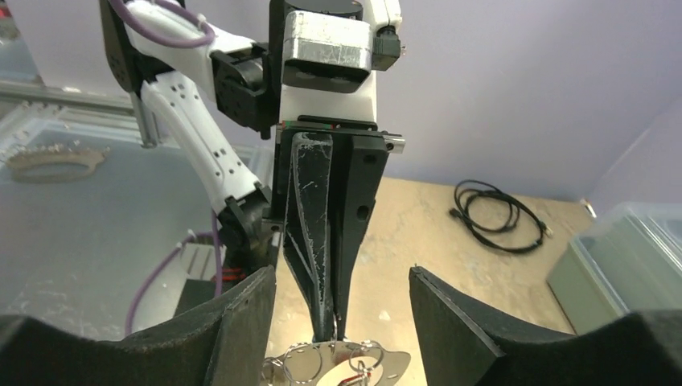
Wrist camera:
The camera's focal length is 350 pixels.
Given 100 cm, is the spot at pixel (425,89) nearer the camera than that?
yep
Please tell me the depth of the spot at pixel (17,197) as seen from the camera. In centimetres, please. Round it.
58 cm
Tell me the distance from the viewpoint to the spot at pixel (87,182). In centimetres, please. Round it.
63 cm
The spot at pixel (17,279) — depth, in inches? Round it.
19 in
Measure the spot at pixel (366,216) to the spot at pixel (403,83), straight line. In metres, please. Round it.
0.52 m
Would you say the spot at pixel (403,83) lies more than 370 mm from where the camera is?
yep
